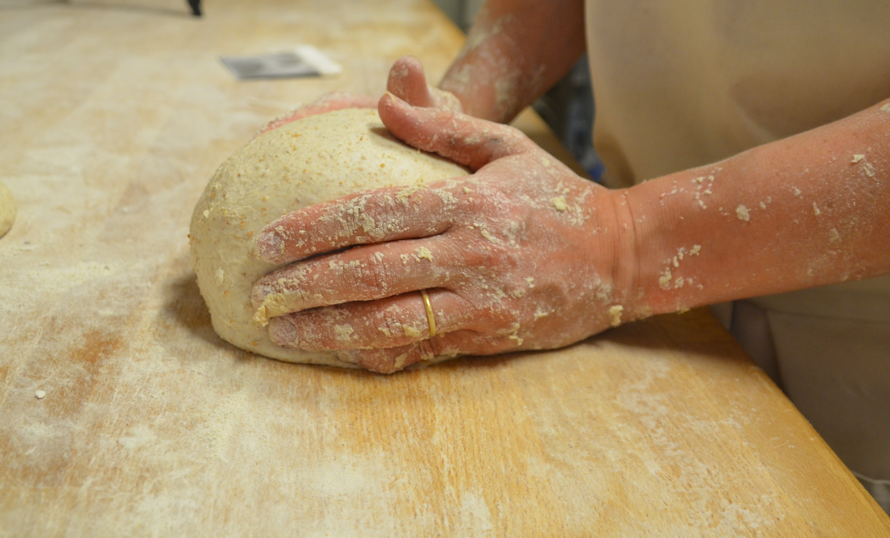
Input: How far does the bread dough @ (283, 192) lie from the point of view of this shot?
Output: 405 mm, roughly.
